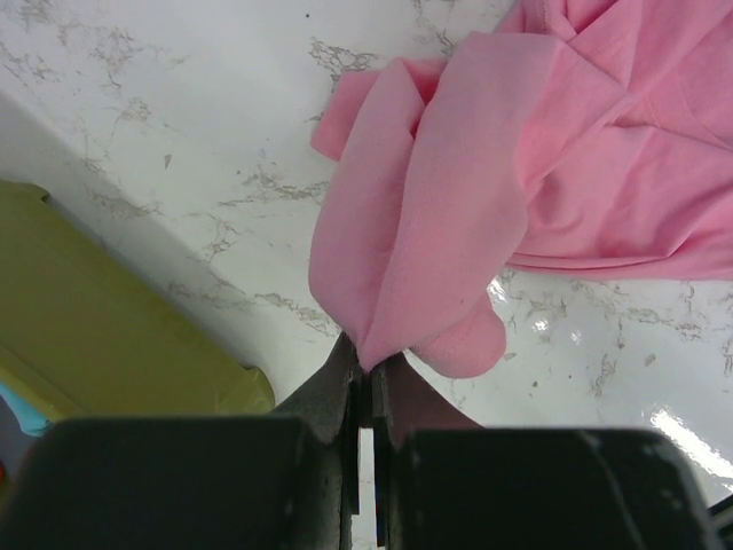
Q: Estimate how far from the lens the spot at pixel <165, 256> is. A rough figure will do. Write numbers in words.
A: Thirty-nine centimetres.
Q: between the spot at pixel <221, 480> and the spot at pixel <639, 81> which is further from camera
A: The spot at pixel <639, 81>.
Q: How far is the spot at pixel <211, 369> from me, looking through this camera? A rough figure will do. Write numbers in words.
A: Thirty-six centimetres.
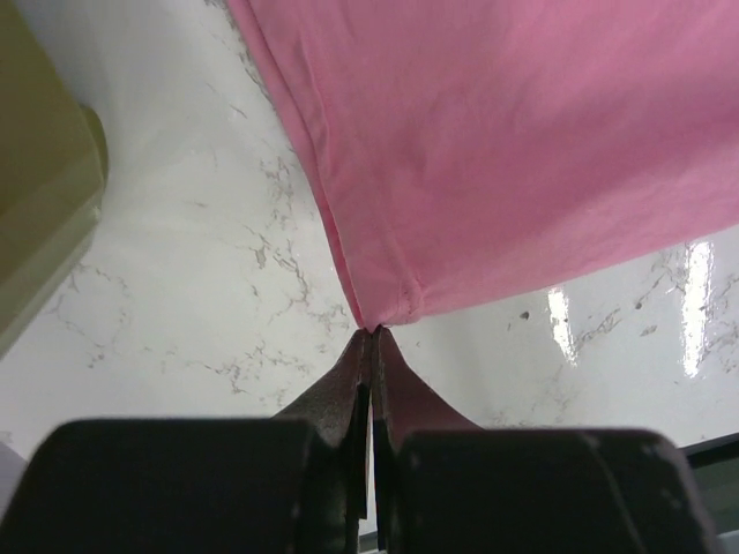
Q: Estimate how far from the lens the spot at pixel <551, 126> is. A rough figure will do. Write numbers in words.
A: Twenty centimetres.
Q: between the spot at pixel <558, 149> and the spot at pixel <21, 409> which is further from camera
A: The spot at pixel <21, 409>.
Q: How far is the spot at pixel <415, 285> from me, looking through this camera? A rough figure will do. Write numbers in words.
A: Twenty-three centimetres.
